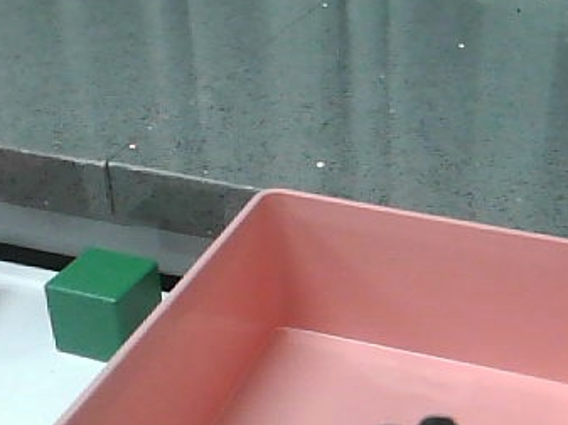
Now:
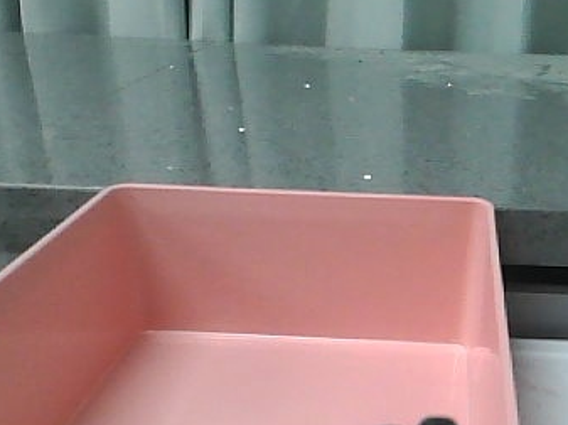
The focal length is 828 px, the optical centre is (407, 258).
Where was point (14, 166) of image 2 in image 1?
[170, 146]
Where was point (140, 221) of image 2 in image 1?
[288, 228]
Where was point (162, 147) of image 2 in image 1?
[313, 130]
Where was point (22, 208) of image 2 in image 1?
[175, 194]
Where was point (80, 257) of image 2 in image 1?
[229, 274]
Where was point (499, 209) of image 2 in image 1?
out of view
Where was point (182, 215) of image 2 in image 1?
[330, 227]
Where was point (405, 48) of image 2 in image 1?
out of view
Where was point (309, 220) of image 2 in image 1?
[456, 250]
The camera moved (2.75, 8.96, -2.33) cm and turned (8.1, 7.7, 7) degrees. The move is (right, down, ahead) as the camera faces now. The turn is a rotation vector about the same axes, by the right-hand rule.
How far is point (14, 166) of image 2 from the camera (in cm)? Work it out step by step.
Same point in image 1: (170, 146)
Lens distortion: small
With the camera's turn undone = (170, 146) rotated by (-8.1, -7.7, -7) degrees = (41, 299)
Parallax in y = 299 - 166 = 133 px
Pixels from centre = 299 - 258 = 41 px
Depth = (focal length * move down - pixels from centre * move ahead) / parallax = (828 * 8.96 - 41 * (-2.33)) / 133 = (7418.88 - (-95.53)) / 133 = 7514.41 / 133 = 56.5 cm
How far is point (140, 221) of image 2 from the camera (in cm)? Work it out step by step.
Same point in image 1: (288, 228)
Lens distortion: small
With the camera's turn undone = (288, 228) rotated by (-8.1, -7.7, -7) degrees = (175, 368)
Parallax in y = 368 - 221 = 147 px
Pixels from centre = 368 - 258 = 110 px
Depth = (focal length * move down - pixels from centre * move ahead) / parallax = (828 * 8.96 - 110 * (-2.33)) / 147 = (7418.88 - (-256.3)) / 147 = 7675.18 / 147 = 52.2 cm
